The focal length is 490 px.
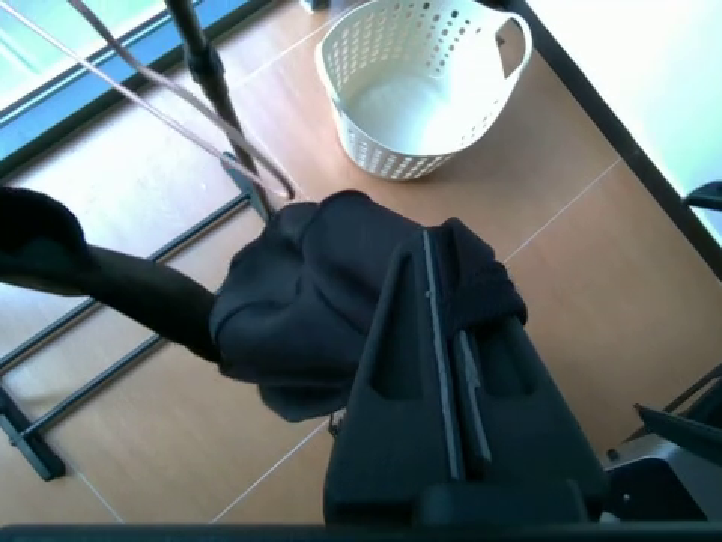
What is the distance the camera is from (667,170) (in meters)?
1.32

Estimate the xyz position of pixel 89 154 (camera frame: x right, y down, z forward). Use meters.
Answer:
(-0.674, -0.291, 1.280)

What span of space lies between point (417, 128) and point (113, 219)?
31.85 inches

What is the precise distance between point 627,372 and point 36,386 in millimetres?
1528

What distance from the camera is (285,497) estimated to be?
4.098 feet

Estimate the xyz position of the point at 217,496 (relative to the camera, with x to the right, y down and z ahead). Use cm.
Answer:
(-34.8, 55.0, 122.7)

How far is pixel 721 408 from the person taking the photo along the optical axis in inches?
16.82

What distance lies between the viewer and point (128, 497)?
47.72 inches

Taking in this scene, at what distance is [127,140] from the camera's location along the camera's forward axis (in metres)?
1.29

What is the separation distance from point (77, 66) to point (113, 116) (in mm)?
139

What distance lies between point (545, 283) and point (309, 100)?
0.82m

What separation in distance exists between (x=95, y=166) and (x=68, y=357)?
1.550ft

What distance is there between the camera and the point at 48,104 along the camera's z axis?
49.97 inches

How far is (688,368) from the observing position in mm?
1373

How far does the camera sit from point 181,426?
123.6cm

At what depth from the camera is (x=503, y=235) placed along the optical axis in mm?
1332

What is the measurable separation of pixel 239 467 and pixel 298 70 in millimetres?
1045

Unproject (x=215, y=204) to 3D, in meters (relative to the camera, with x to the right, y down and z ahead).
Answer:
(-0.371, -0.172, 1.303)
